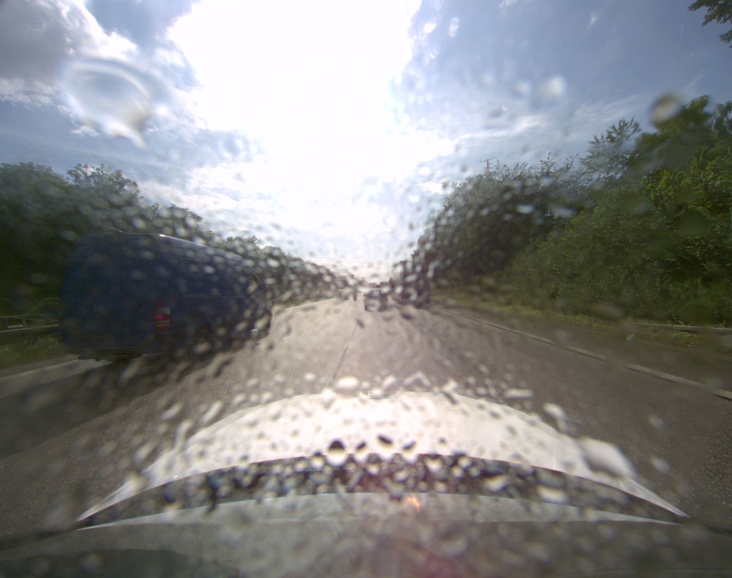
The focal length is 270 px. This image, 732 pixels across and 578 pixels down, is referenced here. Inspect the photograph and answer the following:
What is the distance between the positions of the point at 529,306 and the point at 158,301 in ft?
67.4

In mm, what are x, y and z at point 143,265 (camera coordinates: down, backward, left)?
(-356, -4595, 3817)

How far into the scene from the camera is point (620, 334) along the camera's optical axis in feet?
29.3

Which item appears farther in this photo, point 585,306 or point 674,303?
point 585,306

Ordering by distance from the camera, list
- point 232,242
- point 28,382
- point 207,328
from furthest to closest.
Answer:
point 232,242 > point 207,328 > point 28,382

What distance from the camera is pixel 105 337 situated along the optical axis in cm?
423

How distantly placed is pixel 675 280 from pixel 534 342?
7672 millimetres

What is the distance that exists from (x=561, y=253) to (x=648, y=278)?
6314 mm

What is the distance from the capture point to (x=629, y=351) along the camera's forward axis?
632 centimetres

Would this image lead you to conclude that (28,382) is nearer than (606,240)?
Yes

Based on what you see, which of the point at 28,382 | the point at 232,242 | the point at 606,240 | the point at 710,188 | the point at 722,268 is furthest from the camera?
the point at 232,242

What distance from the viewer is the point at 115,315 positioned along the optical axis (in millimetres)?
4239

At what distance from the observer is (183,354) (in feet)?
17.9

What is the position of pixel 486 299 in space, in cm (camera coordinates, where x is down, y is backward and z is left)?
(115, -2749, -1154)

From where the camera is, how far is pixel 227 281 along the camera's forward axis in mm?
7117

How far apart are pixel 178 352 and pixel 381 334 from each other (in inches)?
222

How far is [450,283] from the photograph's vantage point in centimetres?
4387

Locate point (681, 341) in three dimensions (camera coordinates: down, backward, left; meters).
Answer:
(1.39, -7.14, -8.10)

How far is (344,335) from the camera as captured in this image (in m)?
9.24

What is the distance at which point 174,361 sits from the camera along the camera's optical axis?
203 inches

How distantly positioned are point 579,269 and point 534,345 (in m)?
10.7

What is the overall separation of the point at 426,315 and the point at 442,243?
3220 centimetres

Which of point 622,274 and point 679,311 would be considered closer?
point 679,311
